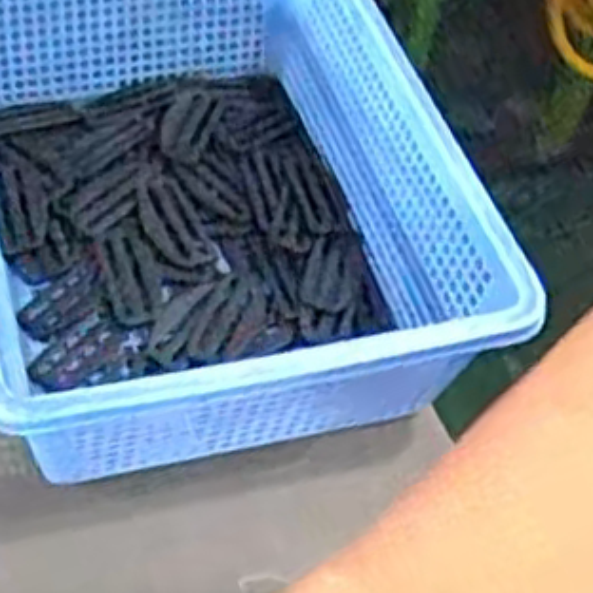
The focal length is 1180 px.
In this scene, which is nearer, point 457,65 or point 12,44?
point 12,44

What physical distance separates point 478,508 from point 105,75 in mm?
448

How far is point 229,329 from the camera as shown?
596 mm

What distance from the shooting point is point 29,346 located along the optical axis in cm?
58.1

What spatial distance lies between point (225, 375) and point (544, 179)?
1522 millimetres

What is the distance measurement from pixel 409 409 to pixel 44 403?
7.70 inches

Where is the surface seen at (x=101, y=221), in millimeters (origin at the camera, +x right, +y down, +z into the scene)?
(-106, -41, 632)

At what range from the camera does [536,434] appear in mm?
316

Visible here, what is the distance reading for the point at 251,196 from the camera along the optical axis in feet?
2.147

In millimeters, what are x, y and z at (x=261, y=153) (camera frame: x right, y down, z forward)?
(-20, -82, 672)

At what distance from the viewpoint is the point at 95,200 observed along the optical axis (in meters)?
0.639

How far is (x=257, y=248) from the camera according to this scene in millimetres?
631

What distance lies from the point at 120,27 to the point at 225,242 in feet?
0.490

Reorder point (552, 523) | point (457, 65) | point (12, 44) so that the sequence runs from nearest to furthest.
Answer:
point (552, 523)
point (12, 44)
point (457, 65)

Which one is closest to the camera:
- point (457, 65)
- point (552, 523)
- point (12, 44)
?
point (552, 523)

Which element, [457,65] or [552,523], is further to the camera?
[457,65]

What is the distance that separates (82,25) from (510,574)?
0.458 meters

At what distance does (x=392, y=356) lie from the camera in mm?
490

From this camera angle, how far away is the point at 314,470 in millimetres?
561

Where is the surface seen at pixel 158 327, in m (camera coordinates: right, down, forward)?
(-0.070, 0.016, 0.594)

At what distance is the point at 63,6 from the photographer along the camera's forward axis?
65.3 cm

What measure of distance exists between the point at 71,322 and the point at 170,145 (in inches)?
5.21
